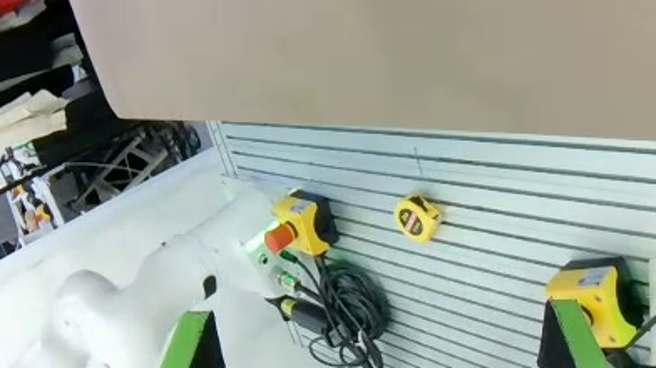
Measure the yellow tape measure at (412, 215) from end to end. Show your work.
Actual span: about 6.0 cm
Edge pixels: (395, 207), (436, 228)
Apparent span = sqrt((436 - 395)^2 + (228 - 207)^2) = 46 px
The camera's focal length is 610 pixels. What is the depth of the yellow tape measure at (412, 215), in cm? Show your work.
Depth = focal length * actual span / apparent span = 610 * 6.0 / 46 = 79.6 cm
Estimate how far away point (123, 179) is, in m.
3.580
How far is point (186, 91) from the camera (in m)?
0.787
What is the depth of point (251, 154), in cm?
104.0
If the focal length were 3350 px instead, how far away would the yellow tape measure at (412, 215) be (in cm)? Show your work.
Depth = focal length * actual span / apparent span = 3350 * 6.0 / 46 = 437.0 cm
